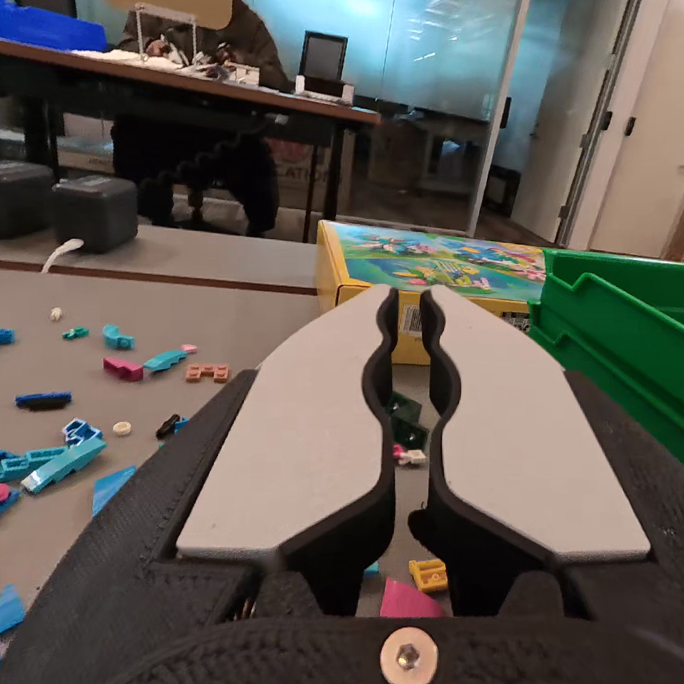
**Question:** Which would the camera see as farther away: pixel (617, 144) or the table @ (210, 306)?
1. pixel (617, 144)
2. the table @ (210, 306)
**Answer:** 1

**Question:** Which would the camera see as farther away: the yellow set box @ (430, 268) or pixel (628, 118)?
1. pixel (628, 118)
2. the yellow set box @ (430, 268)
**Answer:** 1

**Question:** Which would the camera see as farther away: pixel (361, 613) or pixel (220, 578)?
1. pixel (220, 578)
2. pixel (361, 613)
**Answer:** 2

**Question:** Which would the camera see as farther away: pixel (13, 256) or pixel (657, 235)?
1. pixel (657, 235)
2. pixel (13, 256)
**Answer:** 1

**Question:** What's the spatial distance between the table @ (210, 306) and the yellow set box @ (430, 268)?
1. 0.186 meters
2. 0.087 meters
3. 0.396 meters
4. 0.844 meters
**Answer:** 1

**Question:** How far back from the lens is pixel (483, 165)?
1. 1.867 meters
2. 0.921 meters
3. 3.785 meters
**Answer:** 3

